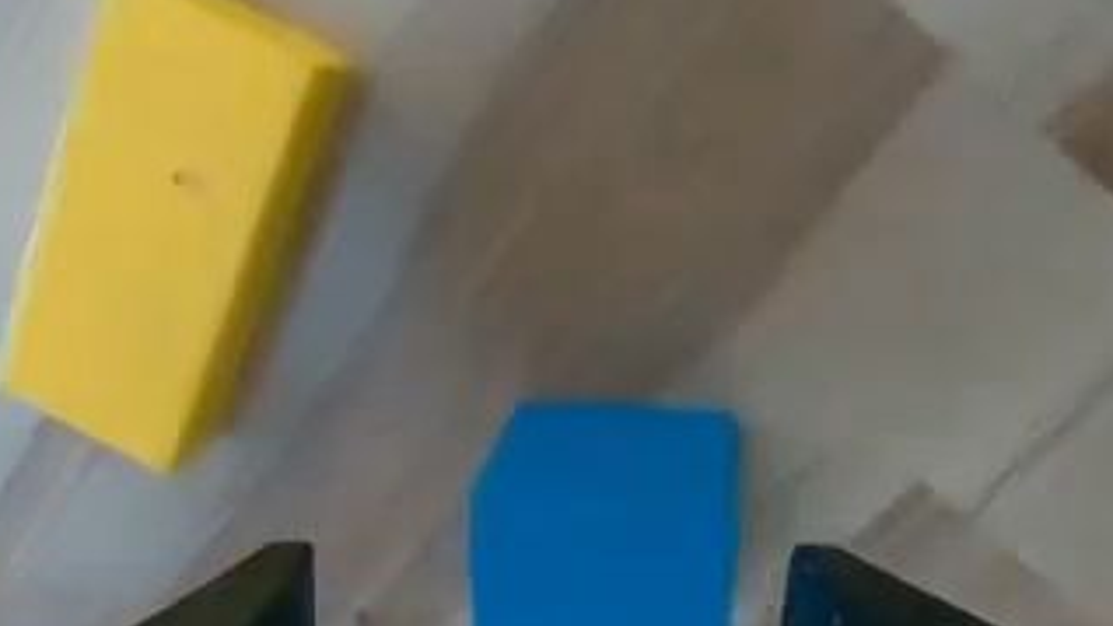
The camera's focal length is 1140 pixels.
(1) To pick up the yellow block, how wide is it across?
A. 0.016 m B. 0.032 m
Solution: B
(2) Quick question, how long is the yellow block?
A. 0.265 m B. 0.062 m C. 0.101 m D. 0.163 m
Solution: B
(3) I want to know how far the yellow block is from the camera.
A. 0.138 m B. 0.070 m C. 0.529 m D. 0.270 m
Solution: A
